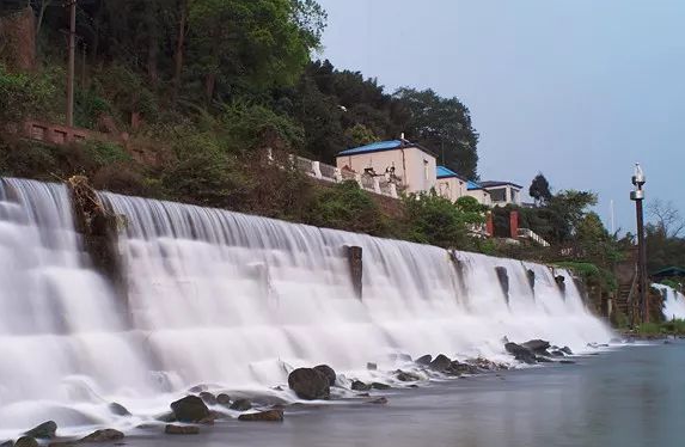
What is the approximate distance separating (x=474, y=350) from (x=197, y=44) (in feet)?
68.1

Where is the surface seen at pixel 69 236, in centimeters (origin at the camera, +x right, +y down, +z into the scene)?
(-406, 18, 1159)

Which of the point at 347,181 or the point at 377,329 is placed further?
the point at 347,181

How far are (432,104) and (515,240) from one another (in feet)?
87.2

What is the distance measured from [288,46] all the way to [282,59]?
1.38 m

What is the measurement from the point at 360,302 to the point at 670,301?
103 feet

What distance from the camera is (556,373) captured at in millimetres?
16749

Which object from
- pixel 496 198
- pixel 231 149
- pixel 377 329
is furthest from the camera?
pixel 496 198

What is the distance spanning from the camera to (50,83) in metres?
16.9

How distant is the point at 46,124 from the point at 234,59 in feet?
60.6

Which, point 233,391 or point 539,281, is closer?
point 233,391

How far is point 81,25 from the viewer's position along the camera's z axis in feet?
106

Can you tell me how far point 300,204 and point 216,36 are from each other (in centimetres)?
1271

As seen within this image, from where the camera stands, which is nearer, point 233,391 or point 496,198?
point 233,391

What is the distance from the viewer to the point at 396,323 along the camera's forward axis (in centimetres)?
1969

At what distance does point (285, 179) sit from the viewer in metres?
24.5

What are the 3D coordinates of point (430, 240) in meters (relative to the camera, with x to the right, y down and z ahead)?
(3.31, 0.69, 30.78)

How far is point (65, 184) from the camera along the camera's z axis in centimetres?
1211

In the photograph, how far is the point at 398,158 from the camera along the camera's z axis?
147ft

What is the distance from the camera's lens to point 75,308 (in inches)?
427

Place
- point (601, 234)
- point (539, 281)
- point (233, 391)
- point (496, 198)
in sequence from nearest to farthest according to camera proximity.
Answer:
point (233, 391)
point (539, 281)
point (601, 234)
point (496, 198)

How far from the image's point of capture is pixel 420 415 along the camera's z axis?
32.3ft

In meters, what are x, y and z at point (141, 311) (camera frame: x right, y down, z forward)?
(-3.14, 1.37, 12.17)
